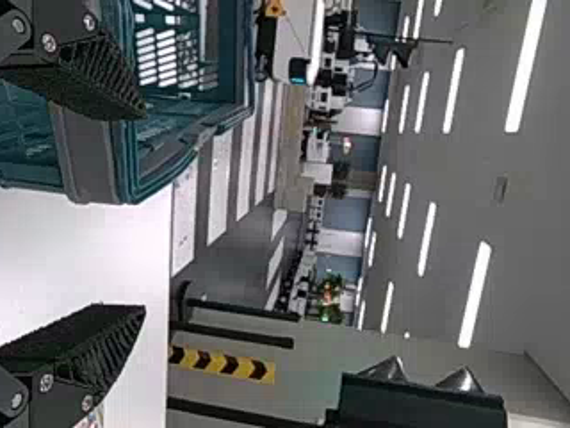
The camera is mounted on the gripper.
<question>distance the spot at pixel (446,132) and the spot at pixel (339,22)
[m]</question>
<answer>about 3.549 metres</answer>
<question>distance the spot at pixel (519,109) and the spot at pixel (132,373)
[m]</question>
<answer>about 4.185 metres</answer>
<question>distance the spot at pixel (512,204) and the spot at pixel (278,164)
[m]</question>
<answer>about 3.860 metres</answer>
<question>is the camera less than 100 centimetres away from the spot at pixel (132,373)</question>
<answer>yes</answer>
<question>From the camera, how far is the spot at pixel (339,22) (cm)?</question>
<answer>about 797.9 centimetres</answer>
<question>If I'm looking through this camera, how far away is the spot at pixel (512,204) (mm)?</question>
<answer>about 3637 millimetres</answer>
